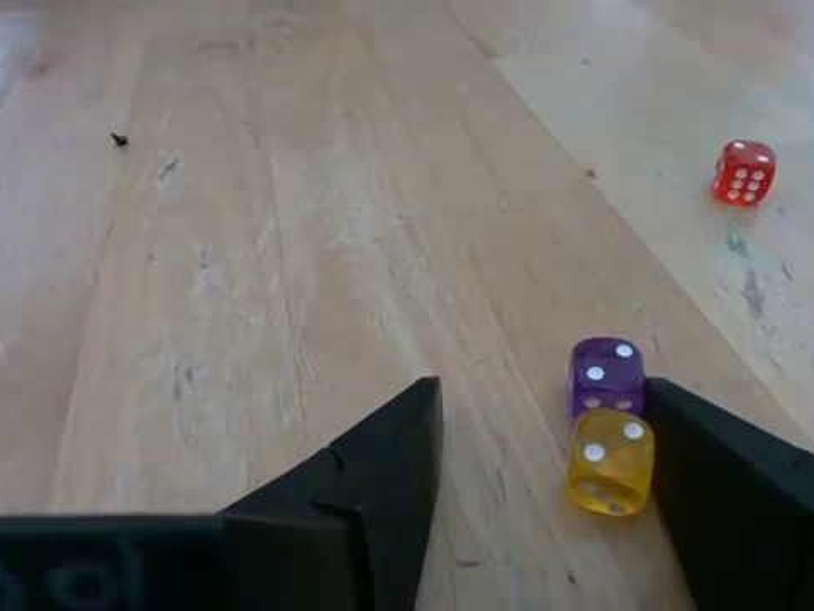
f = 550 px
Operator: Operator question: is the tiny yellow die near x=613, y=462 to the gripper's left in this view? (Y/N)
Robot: N
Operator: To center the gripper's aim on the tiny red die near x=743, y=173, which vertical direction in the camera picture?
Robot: up
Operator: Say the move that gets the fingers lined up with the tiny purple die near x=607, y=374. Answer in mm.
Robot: right by 12 millimeters, then up by 8 millimeters
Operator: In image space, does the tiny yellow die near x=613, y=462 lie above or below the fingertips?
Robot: below
